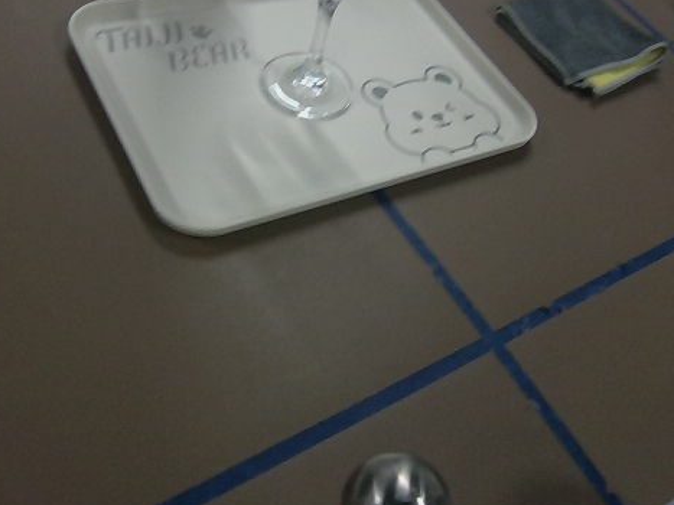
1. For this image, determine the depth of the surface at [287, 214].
The range from the camera to the surface at [287, 214] is 430 millimeters.
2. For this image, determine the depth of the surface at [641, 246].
The range from the camera to the surface at [641, 246] is 486 millimeters.
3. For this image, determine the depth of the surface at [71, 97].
The range from the camera to the surface at [71, 97] is 449 millimeters.
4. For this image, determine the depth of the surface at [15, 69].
The range from the camera to the surface at [15, 69] is 452 millimeters.
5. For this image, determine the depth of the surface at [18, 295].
The range from the camera to the surface at [18, 295] is 366 millimeters.
